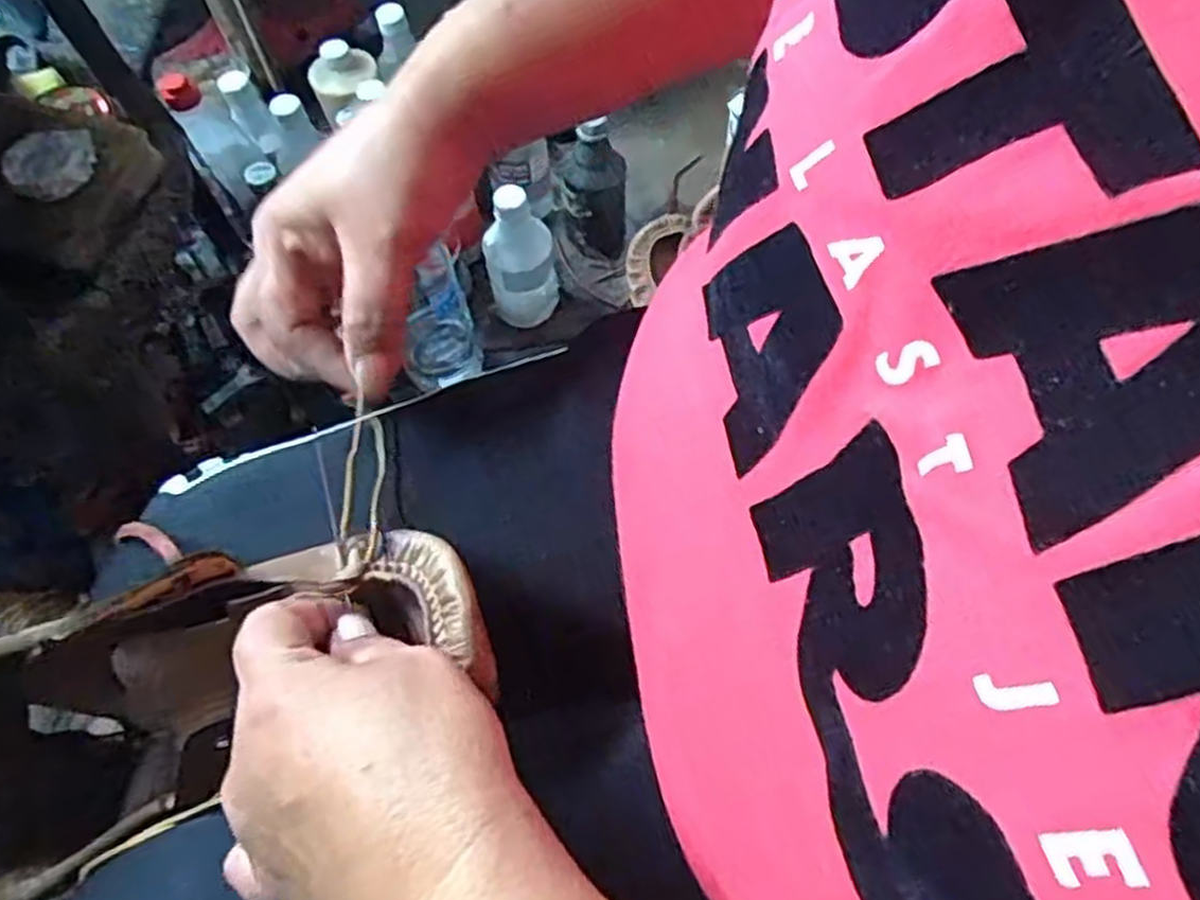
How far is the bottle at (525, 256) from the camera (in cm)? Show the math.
Edge pixels: (504, 184), (535, 328)
True size ~ 14.9 cm
Size in pixels = sqrt((535 - 504)**2 + (328 - 184)**2) = 147 px
Focal length ~ 830 px
Distance = focal length * true size / size in pixels = 830 * 14.9 / 147 = 84.1 cm
